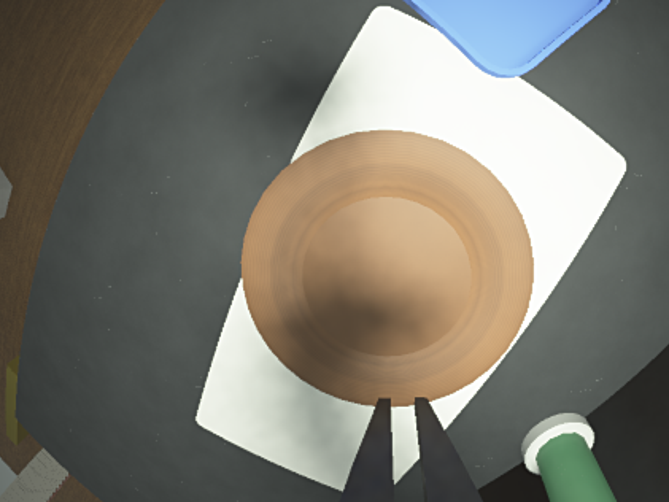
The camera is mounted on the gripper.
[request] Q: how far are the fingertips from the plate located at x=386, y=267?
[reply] 17 cm.
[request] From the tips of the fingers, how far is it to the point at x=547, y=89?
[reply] 27 cm.
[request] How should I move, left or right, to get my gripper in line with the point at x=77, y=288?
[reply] Left.
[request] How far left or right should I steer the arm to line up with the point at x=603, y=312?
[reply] Right: 21 cm.
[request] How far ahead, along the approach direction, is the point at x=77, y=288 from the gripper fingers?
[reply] 19 cm.
